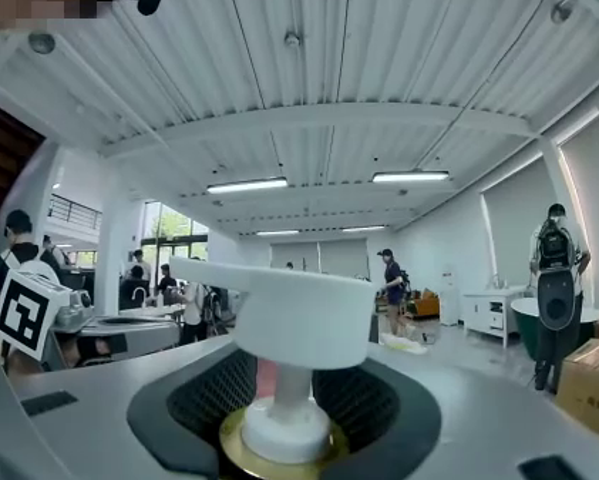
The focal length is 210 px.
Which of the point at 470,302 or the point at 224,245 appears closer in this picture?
the point at 470,302

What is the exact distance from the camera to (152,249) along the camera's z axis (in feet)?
15.62

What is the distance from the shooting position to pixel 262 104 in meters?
1.87

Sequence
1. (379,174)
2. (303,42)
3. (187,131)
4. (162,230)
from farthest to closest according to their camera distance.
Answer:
(162,230) > (379,174) > (187,131) > (303,42)

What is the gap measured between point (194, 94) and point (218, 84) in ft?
0.87

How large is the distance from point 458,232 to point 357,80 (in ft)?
12.61

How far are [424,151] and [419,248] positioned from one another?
327.9cm

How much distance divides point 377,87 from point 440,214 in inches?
149.63

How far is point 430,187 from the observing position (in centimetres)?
367.2

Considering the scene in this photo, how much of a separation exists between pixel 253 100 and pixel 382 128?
1500 mm

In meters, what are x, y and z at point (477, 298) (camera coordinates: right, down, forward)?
(2.883, 0.965, 2.919)

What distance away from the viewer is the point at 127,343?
0.17m

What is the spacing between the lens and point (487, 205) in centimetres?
320.7

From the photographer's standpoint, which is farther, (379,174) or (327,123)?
(379,174)

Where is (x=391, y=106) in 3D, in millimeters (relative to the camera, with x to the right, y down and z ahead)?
(942, -1330, 1861)

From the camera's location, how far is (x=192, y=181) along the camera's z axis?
329.8 centimetres

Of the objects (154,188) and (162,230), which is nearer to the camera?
(154,188)

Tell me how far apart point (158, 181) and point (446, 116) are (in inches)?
161.11

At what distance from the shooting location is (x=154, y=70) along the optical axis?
1262 millimetres

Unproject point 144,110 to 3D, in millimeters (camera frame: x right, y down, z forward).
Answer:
(-1557, -1302, 1661)

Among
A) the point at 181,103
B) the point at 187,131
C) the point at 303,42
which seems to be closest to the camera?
the point at 303,42

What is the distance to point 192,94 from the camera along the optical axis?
1.61m

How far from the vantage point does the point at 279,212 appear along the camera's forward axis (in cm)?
476.5
